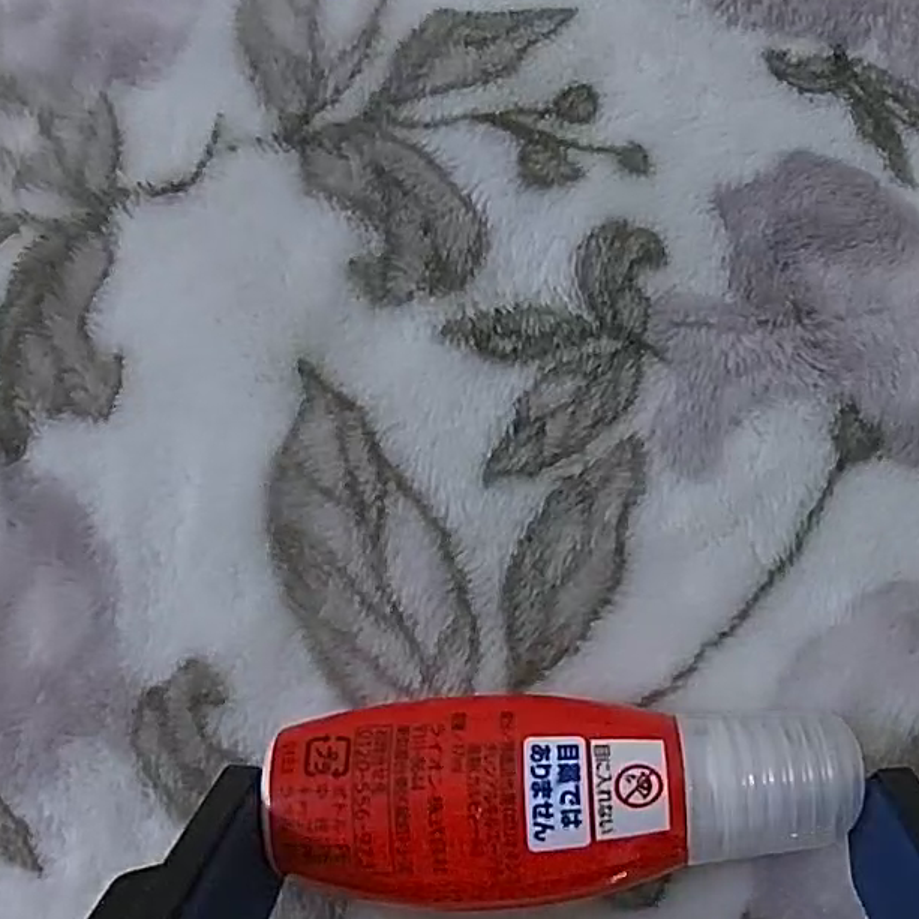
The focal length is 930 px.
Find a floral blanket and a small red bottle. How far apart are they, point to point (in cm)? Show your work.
Floral blanket: pixel (245, 122), depth ≈ 13.0 cm
Small red bottle: pixel (477, 798), depth ≈ 10.7 cm
Difference across the image ≈ 10.6 cm
Depth difference = 13.0 − 10.7 = 2.3 cm
Distance = √(difference across the image² + depth difference²) = √(10.6² + 2.3²) = 10.8 cm
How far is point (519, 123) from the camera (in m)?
0.13
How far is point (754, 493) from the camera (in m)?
0.13
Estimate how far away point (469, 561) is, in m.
0.13
